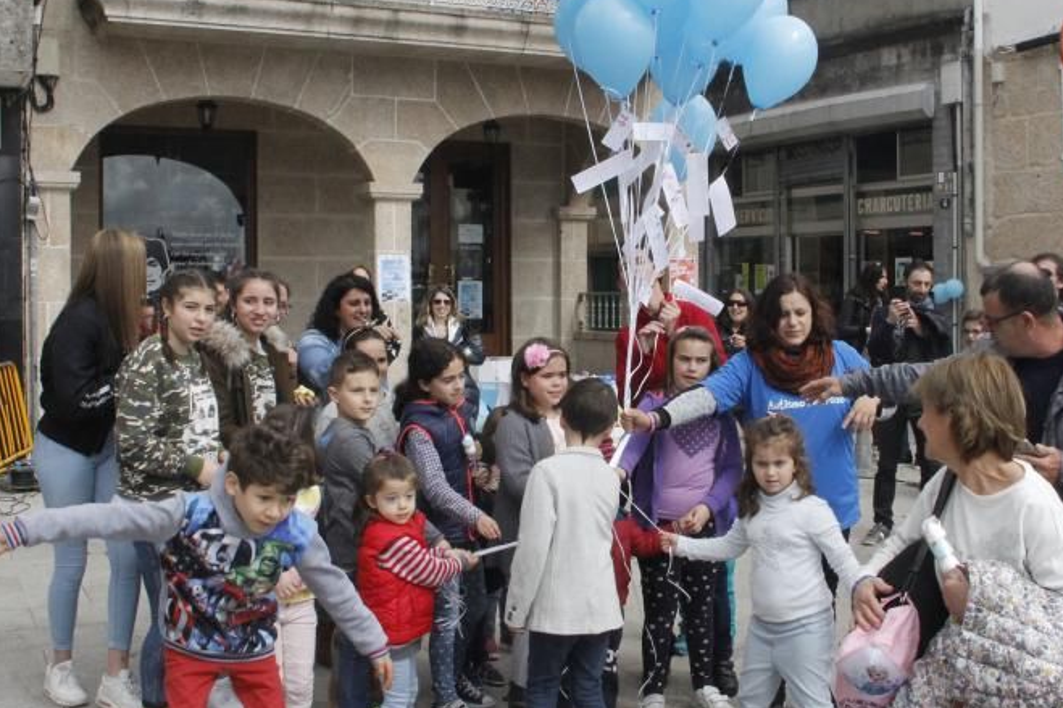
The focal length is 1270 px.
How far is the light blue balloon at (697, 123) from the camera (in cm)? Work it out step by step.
Edge pixels: (699, 95), (698, 152)
Real size ≈ 36.1 cm
Apparent size = √((699 − 698)² + (152 − 95)²) = 57 px
Distance from the camera = focal length × real size / apparent size = 1270 × 36.1 / 57 = 804.3 cm
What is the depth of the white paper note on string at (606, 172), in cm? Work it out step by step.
Edge pixels: (573, 187), (633, 156)
Real size ≈ 35.4 cm
Apparent size = √((633 − 573)² + (187 − 156)²) = 68 px
Distance from the camera = focal length × real size / apparent size = 1270 × 35.4 / 68 = 661.1 cm
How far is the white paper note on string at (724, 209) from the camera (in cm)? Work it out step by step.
Edge pixels: (716, 178), (727, 234)
Real size ≈ 30.9 cm
Apparent size = √((727 − 716)² + (234 − 178)²) = 57 px
Distance from the camera = focal length × real size / apparent size = 1270 × 30.9 / 57 = 688.5 cm
